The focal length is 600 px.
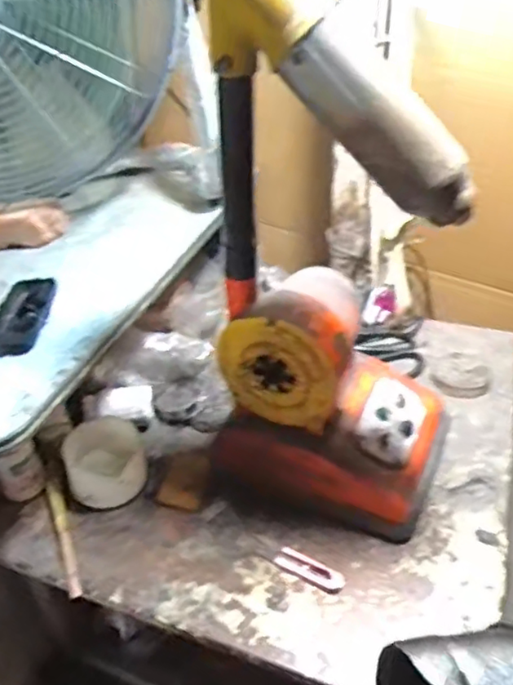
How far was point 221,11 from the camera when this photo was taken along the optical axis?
44.1 cm

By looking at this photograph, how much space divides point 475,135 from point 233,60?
485 millimetres

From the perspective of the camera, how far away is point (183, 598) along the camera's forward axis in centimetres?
59.5

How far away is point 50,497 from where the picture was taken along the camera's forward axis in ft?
2.244

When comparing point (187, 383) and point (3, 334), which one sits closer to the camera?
point (3, 334)

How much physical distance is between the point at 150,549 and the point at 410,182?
1.479 feet

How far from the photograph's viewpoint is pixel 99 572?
613mm

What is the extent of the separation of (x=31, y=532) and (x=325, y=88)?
0.543 m

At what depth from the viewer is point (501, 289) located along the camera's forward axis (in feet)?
3.090

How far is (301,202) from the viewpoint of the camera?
1004 mm

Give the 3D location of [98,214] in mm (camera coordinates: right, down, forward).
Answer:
(-232, -188, 866)

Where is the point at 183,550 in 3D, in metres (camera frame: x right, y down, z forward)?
(-0.078, 0.221, 0.643)

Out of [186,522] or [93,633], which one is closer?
[186,522]

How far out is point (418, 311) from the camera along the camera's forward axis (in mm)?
996

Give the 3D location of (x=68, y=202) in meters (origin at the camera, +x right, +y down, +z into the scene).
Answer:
(-0.289, -0.215, 0.906)

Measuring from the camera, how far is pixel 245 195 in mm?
549

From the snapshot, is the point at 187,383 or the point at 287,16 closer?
the point at 287,16

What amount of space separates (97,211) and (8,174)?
0.468 feet

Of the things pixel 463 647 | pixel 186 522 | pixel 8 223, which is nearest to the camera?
pixel 463 647

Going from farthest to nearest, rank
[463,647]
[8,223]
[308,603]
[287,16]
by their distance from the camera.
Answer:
[8,223], [308,603], [287,16], [463,647]

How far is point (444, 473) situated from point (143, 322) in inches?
16.29

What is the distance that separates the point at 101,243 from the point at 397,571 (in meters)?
0.567

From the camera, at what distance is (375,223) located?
876mm
